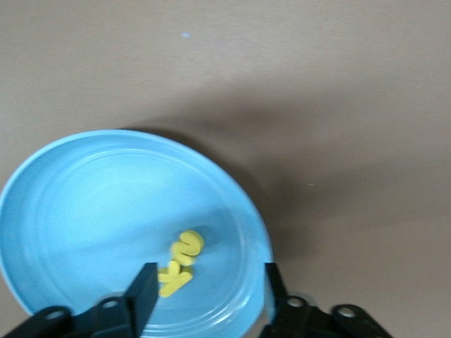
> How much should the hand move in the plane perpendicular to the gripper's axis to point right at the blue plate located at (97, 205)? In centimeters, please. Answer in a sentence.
Correction is 8.6 cm left and 3.4 cm up.
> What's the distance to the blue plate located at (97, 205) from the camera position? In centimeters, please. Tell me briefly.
20.0 cm or so.
